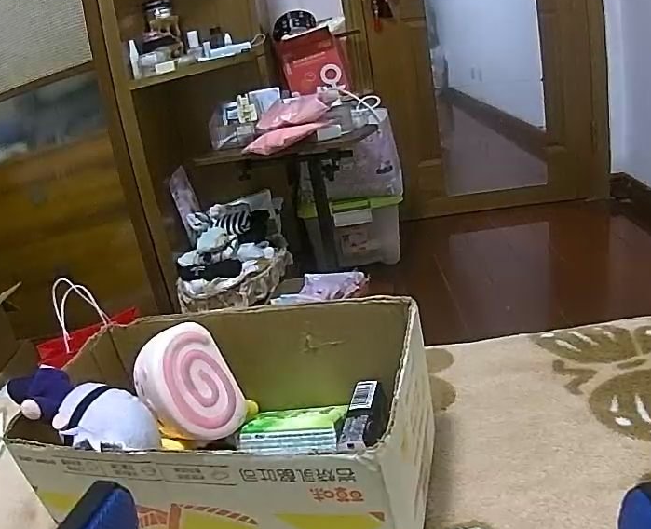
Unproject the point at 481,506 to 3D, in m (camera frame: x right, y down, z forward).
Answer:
(0.093, 0.146, 0.319)

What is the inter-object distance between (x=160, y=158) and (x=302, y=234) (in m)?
0.482

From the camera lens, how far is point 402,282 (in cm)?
165.2

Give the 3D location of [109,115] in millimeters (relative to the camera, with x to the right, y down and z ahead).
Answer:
(-527, -369, 1300)

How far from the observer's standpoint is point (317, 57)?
5.486 feet

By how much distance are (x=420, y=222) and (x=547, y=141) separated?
0.560 metres

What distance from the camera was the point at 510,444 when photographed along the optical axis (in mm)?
361

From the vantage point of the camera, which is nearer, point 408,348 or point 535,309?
point 408,348

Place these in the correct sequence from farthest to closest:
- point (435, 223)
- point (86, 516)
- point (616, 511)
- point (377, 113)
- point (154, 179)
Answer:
1. point (435, 223)
2. point (377, 113)
3. point (154, 179)
4. point (616, 511)
5. point (86, 516)

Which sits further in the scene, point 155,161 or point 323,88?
point 323,88

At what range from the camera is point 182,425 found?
0.348 metres

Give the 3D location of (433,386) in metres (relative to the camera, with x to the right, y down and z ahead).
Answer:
(0.084, 0.095, 0.436)

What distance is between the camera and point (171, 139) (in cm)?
149.2

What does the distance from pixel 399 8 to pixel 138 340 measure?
1.666 metres

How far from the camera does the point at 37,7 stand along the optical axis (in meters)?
1.194

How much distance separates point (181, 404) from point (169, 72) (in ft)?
3.647

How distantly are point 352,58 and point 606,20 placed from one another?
931 millimetres

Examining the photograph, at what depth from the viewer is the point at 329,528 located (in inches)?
10.29

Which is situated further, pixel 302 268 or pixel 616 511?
pixel 302 268

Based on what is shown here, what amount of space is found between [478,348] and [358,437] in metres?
0.180

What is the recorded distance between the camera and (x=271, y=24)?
1736mm

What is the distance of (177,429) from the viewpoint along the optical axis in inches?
13.90

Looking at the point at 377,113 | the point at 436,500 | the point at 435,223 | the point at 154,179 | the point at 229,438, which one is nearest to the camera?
the point at 436,500
